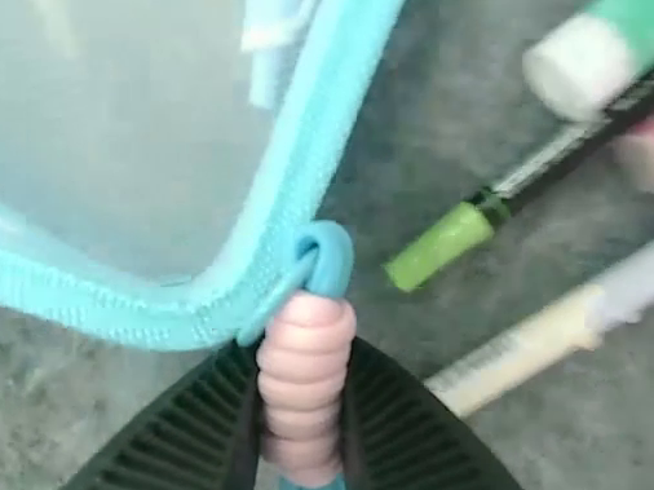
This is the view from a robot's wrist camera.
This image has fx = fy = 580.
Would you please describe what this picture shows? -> A clear pouch with light blue edging and a cord with a ridged pink piece lies on a mottled grey surface, beside several pen-like items, with dark ridged gripper fingers at the bottom.
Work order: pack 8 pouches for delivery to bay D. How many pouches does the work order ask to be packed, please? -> 8 pouches
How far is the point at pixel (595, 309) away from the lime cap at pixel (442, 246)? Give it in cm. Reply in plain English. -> That's roughly 4.2 centimeters.
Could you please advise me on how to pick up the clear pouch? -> Grip it gently by its fabric edging or cord, so the thin clear panel isn't strained.
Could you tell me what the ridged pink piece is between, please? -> The two dark gripper fingers.
